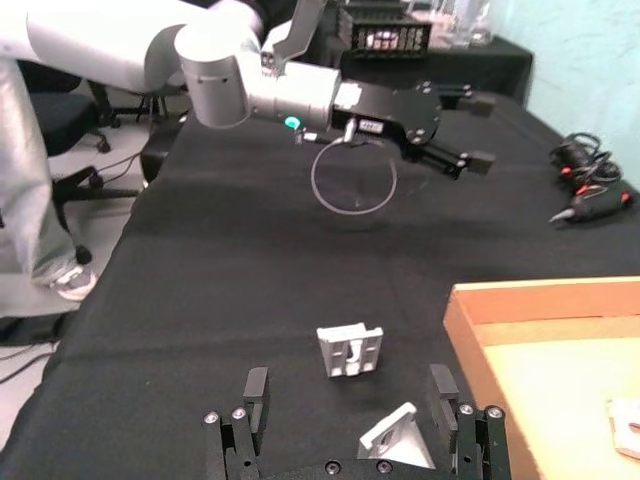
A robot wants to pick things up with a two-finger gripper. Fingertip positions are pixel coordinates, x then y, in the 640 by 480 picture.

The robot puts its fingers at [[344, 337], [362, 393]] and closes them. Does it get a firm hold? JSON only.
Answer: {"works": true}

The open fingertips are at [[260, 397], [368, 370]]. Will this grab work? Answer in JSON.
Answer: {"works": false, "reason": "finger_hits_object"}

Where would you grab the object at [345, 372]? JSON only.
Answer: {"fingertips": [[300, 377], [401, 354]]}

